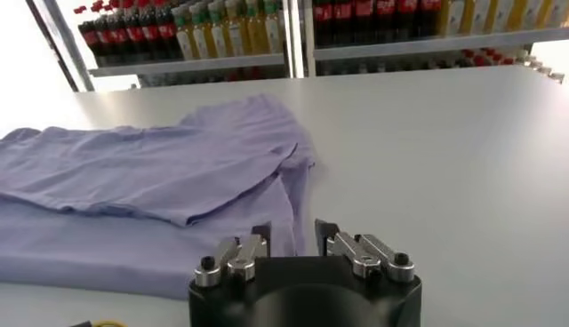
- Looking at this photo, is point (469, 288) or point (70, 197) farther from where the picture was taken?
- Point (70, 197)
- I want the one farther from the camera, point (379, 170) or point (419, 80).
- Point (419, 80)
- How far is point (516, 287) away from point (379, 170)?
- 17.2 cm
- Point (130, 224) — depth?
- 31.3 cm
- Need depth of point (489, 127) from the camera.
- 40.1 cm
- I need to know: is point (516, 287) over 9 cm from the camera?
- Yes
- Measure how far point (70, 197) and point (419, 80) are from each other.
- 59.0 cm
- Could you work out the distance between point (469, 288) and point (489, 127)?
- 26.7 cm
